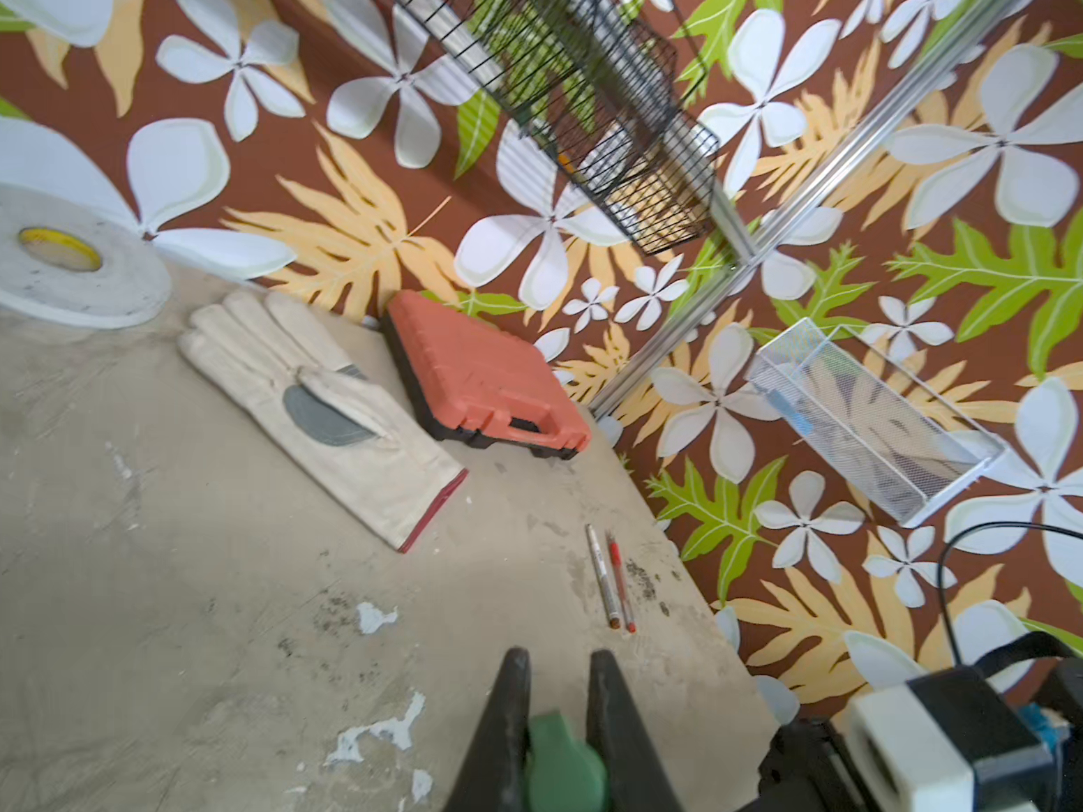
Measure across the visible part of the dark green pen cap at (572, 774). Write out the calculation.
Physical size ≈ 1.1 cm
Edge pixels: (525, 774), (606, 774)
Size in pixels = 606 − 525 = 81 px
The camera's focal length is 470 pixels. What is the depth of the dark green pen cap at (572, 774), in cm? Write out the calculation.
Depth = focal length × physical size / size in pixels = 470 × 1.1 / 81 = 6.4 cm
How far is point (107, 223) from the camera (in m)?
0.365
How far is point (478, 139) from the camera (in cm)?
49.2
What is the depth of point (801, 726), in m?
0.224
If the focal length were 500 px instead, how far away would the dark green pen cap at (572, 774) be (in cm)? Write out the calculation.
Depth = focal length × physical size / size in pixels = 500 × 1.1 / 81 = 6.8 cm
